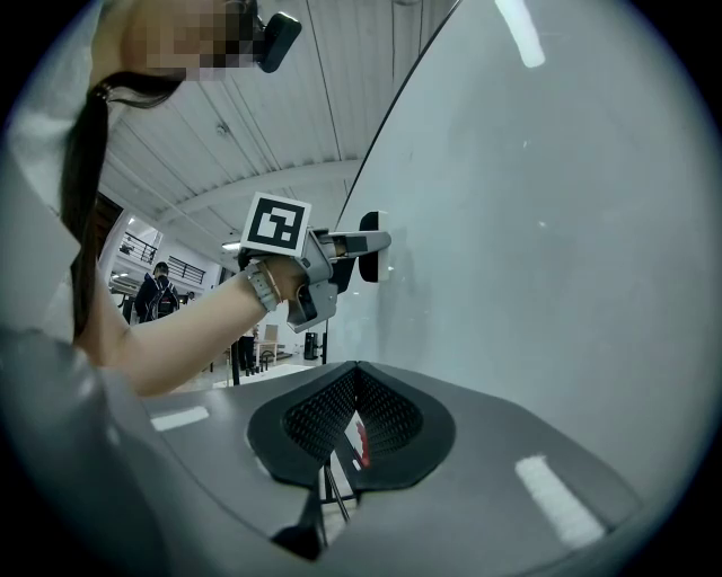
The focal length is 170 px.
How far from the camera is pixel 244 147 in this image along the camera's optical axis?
108.9 centimetres

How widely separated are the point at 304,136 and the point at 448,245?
5.352ft

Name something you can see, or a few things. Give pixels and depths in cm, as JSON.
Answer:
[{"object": "eraser", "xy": [370, 268], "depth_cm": 24.9}]

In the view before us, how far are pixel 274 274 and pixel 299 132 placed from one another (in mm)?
1574

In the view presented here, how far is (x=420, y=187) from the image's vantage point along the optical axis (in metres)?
0.191

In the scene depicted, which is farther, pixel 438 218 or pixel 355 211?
pixel 355 211

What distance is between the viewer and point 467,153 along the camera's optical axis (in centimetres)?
12.1

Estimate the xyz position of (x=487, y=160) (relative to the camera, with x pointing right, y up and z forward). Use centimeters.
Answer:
(10.5, 10.4, 10.2)

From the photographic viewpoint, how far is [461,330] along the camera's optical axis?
0.415 ft

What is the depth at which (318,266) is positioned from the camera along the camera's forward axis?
0.174m

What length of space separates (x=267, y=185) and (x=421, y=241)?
71.20 inches

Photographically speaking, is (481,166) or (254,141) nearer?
(481,166)

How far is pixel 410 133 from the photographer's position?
0.210 meters

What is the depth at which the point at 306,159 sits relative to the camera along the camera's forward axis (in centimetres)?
132.5

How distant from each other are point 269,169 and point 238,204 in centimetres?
78.9

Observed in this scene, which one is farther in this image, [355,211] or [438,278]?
[355,211]

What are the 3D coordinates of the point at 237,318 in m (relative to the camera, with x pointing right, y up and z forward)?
(-0.132, -0.035, 0.155)

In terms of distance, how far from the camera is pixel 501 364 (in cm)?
9.0
